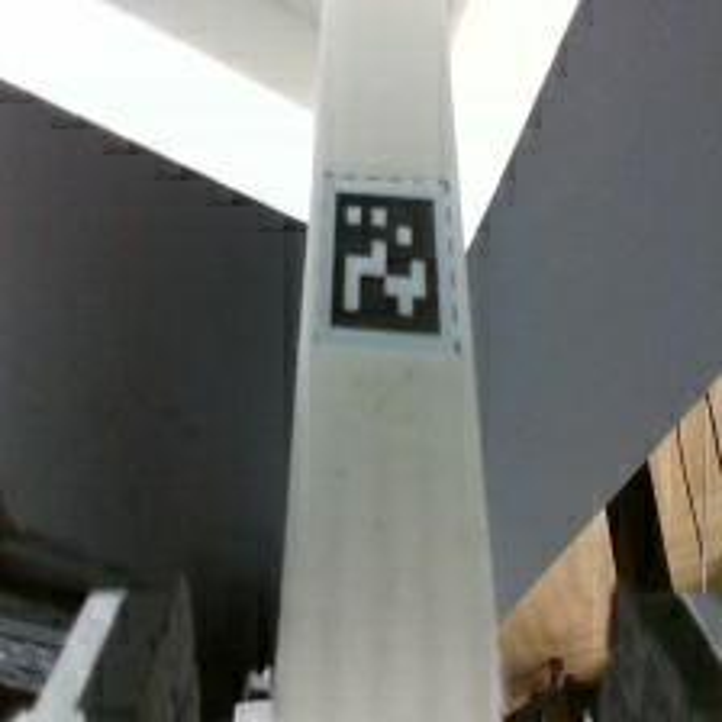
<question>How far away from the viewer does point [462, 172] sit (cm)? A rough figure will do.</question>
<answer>Around 16 centimeters.</answer>
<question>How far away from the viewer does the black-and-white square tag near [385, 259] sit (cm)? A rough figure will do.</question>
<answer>Around 9 centimeters.</answer>
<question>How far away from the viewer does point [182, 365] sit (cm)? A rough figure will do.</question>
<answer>Around 26 centimeters.</answer>
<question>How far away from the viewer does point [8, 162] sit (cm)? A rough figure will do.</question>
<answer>Around 20 centimeters.</answer>
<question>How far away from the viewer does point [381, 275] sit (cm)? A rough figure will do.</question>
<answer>Around 9 centimeters.</answer>
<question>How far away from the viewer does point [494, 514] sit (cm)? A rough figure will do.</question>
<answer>Around 33 centimeters.</answer>
